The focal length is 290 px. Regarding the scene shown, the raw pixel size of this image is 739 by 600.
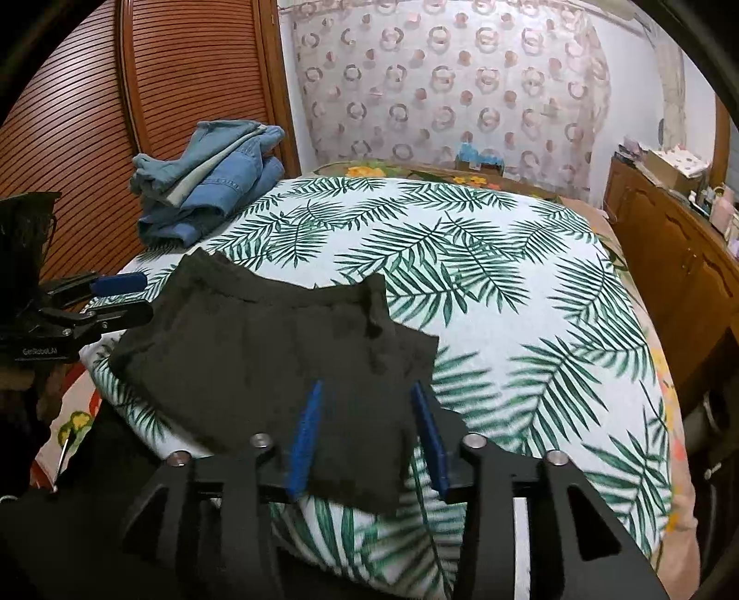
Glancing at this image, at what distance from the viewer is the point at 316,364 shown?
0.538ft

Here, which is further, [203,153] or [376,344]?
[203,153]

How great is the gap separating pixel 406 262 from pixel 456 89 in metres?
1.954

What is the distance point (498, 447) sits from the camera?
0.073 meters

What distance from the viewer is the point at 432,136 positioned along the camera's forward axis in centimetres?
171.5

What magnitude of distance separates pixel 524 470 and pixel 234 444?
138mm

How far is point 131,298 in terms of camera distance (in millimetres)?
272

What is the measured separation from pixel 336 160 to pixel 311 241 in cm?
217.5

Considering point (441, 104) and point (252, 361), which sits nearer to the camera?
point (252, 361)

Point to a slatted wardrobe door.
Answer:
(93,129)

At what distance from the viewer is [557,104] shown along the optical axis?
1.161 m

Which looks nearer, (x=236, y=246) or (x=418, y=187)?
(x=236, y=246)

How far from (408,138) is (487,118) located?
0.598m

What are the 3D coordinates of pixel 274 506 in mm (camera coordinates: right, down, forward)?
(-47, 97, 118)

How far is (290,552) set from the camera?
10.1 cm

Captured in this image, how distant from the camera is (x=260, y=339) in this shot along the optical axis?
0.179 metres

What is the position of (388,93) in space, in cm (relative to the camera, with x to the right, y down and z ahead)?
(15.6, -157.8, 157.8)

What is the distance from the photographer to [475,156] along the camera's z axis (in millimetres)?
1619
